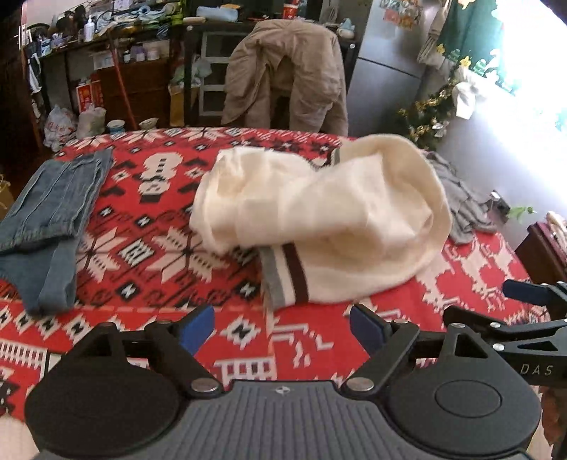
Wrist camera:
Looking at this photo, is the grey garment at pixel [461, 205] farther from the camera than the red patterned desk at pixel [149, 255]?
Yes
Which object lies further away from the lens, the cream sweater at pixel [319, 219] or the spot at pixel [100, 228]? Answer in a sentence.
Of the cream sweater at pixel [319, 219] and the spot at pixel [100, 228], the more distant from the viewpoint is the spot at pixel [100, 228].
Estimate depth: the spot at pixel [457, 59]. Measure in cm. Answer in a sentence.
The distance between the lens and the spot at pixel [457, 59] is 87.7 centimetres.
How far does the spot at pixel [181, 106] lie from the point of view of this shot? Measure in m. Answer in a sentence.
The estimated depth of the spot at pixel [181, 106] from the camera is 1.419 metres.
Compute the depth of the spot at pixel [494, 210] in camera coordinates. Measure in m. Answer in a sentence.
The spot at pixel [494, 210] appears at a camera distance of 0.995 metres.
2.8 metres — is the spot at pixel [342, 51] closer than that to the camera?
Yes
